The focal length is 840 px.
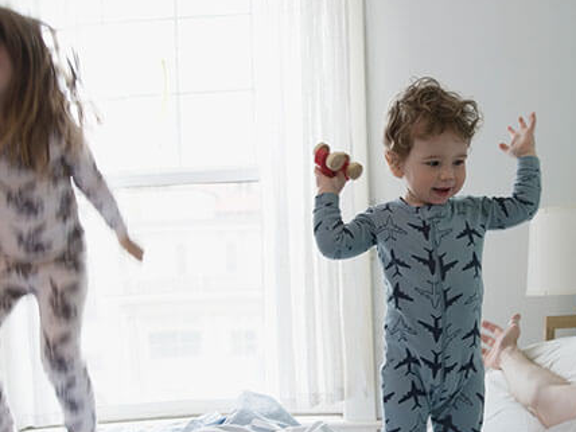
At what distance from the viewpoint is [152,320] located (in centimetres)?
396

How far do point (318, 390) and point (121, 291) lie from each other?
3.32 feet

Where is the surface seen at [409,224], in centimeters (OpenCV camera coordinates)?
(25, 2, 173)

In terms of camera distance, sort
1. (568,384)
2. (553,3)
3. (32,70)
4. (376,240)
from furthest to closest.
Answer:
(553,3)
(568,384)
(376,240)
(32,70)

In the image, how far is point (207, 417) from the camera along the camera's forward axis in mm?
2695

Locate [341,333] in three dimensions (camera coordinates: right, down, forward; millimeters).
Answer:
(227, 499, 3574)

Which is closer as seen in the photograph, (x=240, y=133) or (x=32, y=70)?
(x=32, y=70)

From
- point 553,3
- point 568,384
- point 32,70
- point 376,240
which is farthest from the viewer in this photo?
point 553,3

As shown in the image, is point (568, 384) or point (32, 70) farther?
point (568, 384)

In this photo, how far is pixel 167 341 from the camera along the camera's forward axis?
395cm

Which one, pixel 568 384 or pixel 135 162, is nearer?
pixel 568 384

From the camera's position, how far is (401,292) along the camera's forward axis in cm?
171

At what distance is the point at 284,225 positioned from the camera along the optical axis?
3597 mm

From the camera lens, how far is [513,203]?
1785mm

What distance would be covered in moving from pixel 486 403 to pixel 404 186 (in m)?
1.43

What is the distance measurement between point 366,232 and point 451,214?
0.18 m

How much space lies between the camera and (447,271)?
1.70m

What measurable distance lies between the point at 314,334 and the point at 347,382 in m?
0.25

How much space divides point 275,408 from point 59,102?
149cm

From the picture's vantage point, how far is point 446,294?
1699 mm

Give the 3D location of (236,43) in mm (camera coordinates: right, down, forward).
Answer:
(-233, -782, 3837)

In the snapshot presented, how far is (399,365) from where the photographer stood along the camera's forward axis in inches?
66.9

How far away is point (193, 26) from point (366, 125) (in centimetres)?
93
